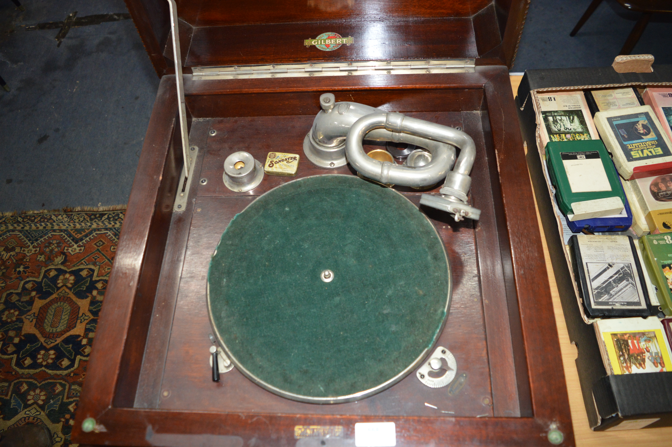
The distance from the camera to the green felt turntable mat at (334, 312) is 62.0 cm.
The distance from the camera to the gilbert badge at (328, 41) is 79.0 cm.
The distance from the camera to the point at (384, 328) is 61.1 cm.
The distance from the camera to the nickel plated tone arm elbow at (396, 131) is 66.2 cm.
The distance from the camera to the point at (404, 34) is 79.1 cm.
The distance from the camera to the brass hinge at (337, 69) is 75.6 cm.
